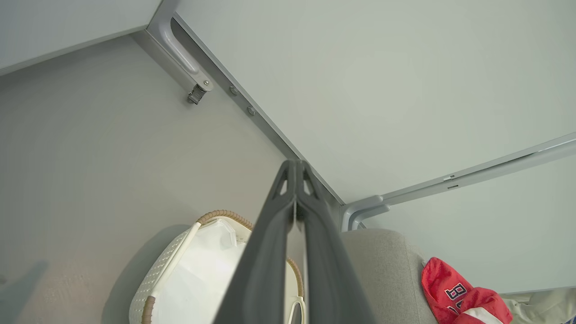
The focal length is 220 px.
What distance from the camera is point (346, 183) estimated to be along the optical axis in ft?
2.888

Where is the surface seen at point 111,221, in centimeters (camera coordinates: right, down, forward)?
(-32.4, 12.1, 39.2)

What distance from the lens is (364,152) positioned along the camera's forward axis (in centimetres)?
76.8

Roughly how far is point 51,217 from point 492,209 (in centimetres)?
124.5

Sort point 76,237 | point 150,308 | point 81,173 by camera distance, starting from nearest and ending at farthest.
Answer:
point 150,308 < point 76,237 < point 81,173

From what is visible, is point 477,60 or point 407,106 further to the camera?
point 407,106

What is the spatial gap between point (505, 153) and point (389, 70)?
0.466 meters

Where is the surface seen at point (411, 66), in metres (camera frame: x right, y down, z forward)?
(0.321, -0.230, 0.564)

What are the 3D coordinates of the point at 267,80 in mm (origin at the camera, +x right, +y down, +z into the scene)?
(-61, -229, 676)

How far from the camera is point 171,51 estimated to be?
54.3 centimetres

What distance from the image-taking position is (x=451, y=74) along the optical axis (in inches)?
21.77

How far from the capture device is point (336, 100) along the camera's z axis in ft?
2.194

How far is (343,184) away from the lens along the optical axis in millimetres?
883

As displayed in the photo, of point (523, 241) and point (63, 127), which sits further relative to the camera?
point (523, 241)

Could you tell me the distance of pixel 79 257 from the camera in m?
0.341

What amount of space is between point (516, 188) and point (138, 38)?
127.2cm

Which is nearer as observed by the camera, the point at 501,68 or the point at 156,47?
the point at 501,68

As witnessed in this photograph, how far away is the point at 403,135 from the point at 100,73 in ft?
2.691

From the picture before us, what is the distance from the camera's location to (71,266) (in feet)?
1.083

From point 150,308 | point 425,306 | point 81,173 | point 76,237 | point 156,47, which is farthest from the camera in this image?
point 156,47

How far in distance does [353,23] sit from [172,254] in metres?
0.609

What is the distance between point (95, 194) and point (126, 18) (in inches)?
13.92

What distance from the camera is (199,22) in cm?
60.8
